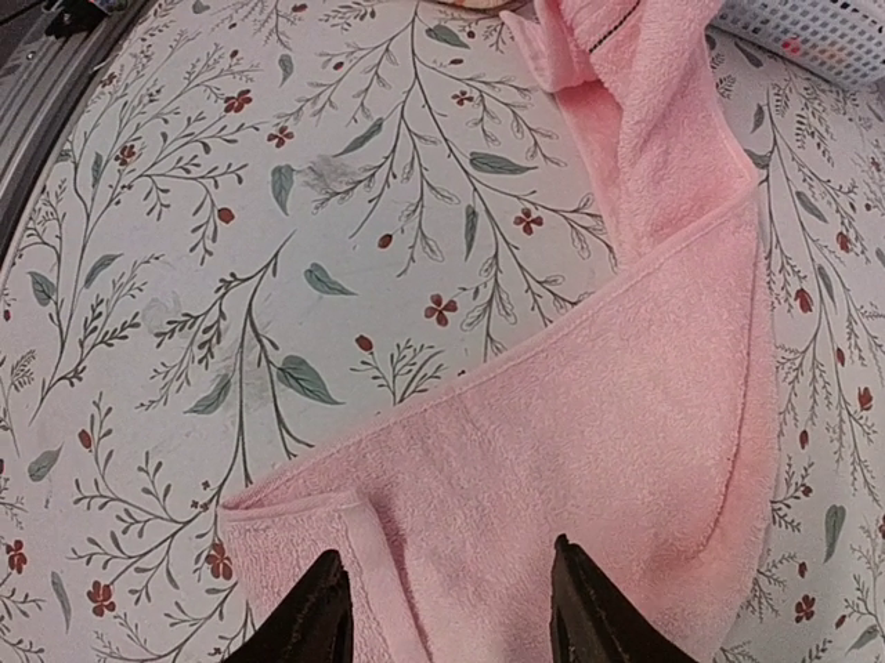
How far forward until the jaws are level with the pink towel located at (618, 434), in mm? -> ~91 mm.
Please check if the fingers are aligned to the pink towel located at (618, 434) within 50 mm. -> No.
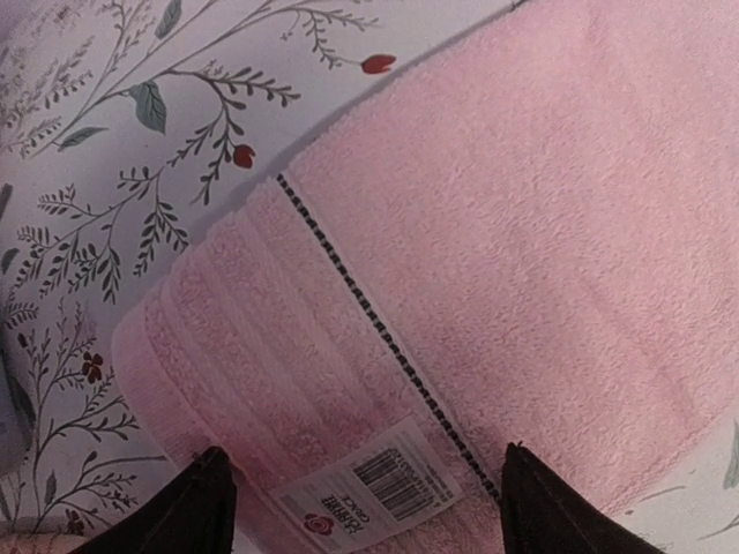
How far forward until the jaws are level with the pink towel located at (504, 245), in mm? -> ~40 mm.
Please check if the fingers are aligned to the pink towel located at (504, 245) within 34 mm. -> No.
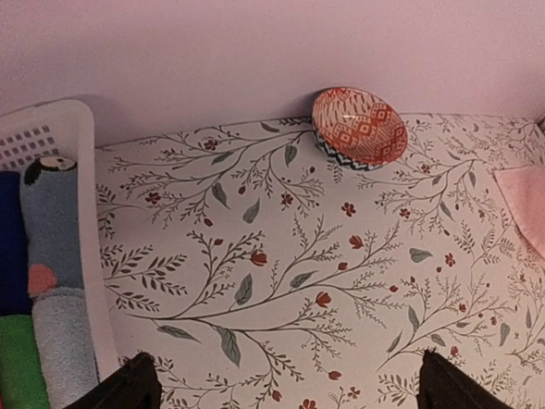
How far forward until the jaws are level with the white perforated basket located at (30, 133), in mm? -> ~157 mm.
